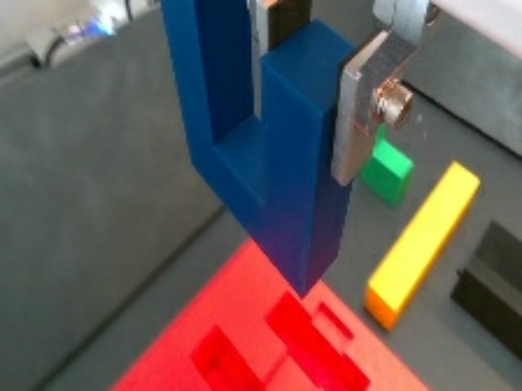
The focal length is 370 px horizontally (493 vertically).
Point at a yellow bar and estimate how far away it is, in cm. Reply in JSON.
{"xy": [404, 266], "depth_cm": 40.9}
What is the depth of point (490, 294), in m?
0.385
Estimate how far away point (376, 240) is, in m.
0.473
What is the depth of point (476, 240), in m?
0.474
